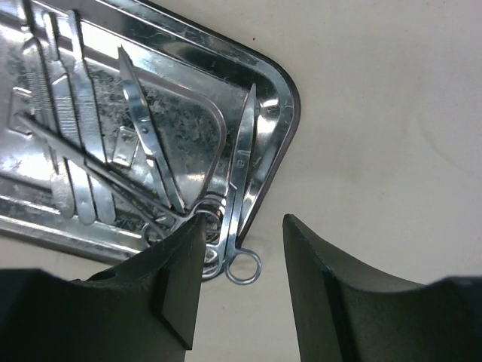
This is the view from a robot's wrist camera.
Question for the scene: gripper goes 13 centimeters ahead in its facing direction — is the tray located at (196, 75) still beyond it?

no

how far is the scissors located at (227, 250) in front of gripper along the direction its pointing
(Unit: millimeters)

20

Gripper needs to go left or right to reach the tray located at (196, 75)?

left

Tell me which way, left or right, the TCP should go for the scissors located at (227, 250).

left

